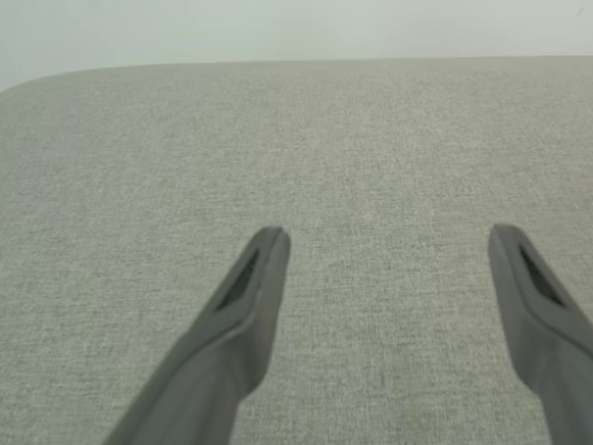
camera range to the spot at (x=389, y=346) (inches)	7.6
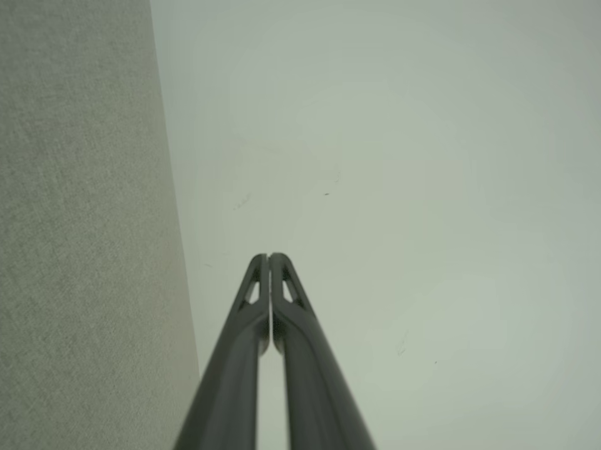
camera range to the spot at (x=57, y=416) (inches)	6.1
